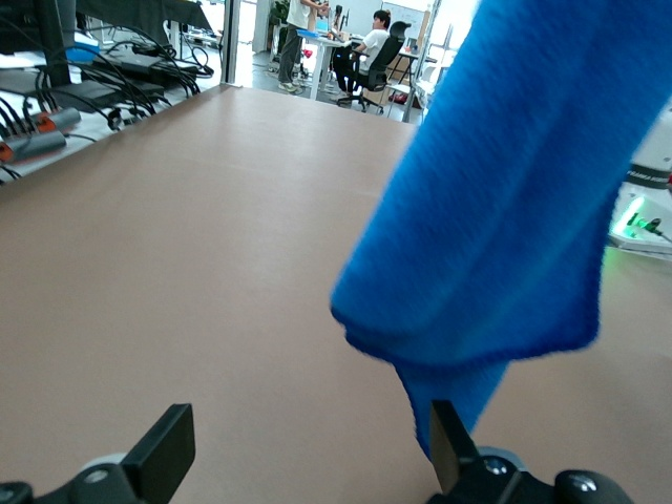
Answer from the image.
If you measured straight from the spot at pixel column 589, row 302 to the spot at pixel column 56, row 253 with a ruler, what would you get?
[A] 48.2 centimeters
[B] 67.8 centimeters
A
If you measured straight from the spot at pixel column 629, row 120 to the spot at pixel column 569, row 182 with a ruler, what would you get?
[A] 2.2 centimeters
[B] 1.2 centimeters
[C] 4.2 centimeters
A
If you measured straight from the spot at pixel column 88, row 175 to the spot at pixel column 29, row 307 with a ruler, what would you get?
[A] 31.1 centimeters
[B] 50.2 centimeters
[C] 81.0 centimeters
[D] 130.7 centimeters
A
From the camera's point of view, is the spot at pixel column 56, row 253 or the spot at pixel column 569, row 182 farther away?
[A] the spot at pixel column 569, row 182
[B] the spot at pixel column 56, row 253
B
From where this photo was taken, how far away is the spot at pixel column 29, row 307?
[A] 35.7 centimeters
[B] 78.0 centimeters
A
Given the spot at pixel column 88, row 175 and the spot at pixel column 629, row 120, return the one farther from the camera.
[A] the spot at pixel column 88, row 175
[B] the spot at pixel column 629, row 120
A
